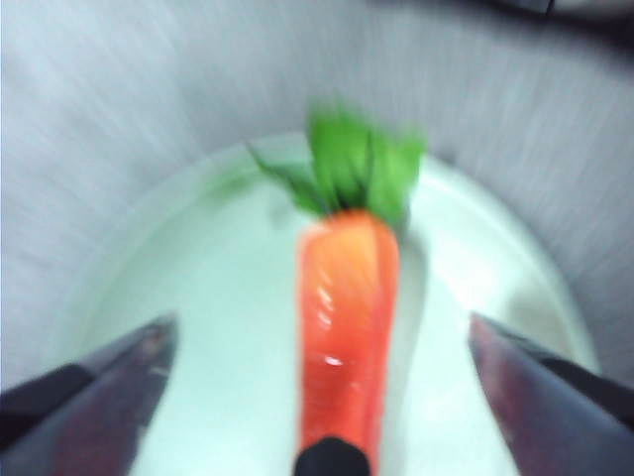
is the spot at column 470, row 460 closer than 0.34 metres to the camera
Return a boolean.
true
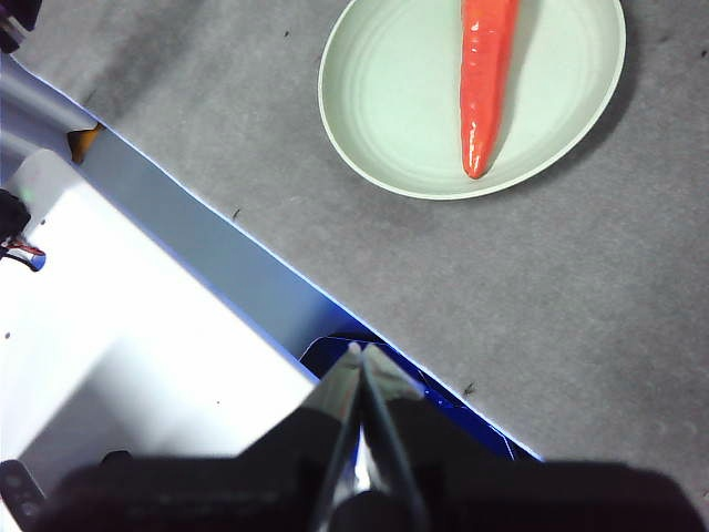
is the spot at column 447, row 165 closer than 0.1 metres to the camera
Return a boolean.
false
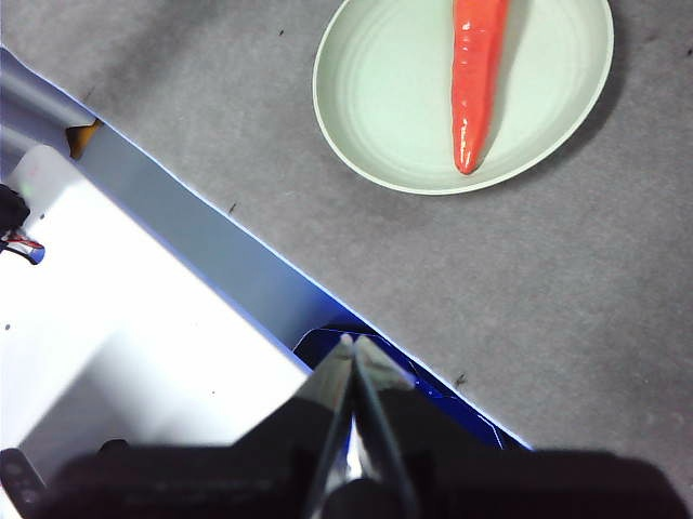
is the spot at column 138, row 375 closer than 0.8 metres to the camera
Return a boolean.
true
